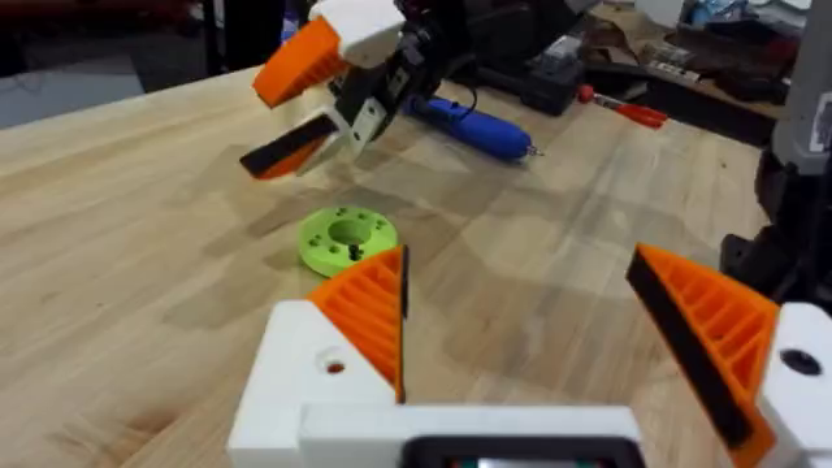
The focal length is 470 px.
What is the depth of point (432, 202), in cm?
52.3
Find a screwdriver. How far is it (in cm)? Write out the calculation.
Position in the image: (477, 125)
Endpoints: (467, 142), (481, 113)
Span in the image = √((481 - 467)² + (142 - 113)²) = 32 px
Physical span ≈ 4.2 cm
Depth = focal length · physical span / span in the image = 470 · 4.2 / 32 = 61.7 cm
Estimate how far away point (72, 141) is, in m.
0.502
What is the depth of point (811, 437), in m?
0.094
